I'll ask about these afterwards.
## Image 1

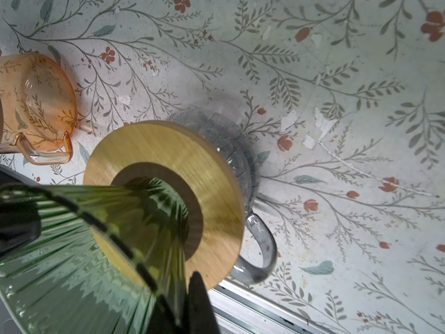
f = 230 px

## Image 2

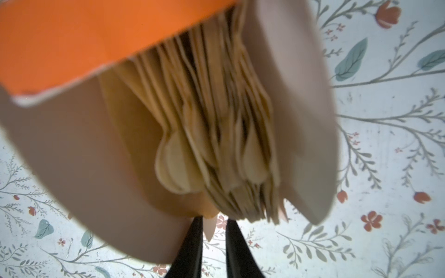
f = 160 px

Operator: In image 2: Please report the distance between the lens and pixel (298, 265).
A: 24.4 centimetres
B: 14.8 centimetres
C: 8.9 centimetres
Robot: B
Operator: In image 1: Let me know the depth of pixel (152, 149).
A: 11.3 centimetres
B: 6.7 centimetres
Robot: A
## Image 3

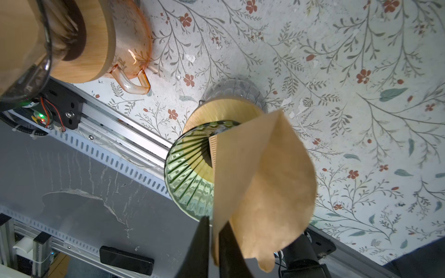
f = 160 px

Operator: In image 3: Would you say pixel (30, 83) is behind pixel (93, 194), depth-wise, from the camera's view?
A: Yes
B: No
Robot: B
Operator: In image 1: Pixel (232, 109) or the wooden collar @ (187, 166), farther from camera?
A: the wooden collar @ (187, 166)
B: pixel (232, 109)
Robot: B
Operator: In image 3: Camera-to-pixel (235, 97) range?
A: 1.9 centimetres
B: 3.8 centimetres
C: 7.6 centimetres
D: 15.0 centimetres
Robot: D
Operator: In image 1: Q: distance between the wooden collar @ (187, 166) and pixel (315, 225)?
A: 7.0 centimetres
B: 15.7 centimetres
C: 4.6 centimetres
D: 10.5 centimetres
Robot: B
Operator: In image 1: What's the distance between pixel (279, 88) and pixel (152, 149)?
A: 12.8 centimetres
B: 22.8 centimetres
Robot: A
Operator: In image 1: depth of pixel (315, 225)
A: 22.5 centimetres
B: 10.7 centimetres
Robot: A
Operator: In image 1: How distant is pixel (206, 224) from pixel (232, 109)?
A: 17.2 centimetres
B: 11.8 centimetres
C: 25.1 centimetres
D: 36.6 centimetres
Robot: B
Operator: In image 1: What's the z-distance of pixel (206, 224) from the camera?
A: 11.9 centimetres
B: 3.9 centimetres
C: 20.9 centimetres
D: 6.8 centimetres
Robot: A
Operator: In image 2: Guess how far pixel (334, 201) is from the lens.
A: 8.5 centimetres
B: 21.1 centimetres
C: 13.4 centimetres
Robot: C
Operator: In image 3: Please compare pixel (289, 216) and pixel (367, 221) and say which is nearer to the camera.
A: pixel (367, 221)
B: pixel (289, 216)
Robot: B
